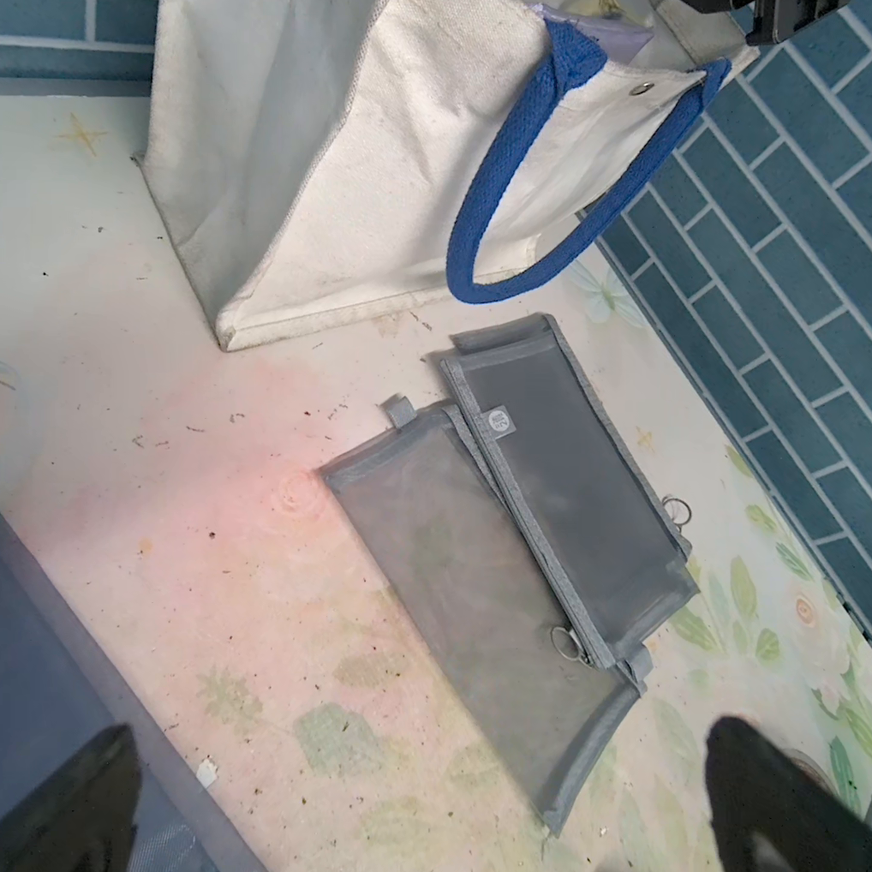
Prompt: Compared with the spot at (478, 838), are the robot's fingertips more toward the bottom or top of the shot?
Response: top

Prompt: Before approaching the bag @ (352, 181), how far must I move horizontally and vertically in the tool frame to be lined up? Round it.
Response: left: 0.04 metres, up: 0.05 metres

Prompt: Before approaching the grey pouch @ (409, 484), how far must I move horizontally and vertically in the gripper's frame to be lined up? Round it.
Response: left: 0.01 metres, down: 0.13 metres

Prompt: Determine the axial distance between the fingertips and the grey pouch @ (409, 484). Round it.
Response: around 0.25 metres

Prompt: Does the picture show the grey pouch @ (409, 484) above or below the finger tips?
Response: above

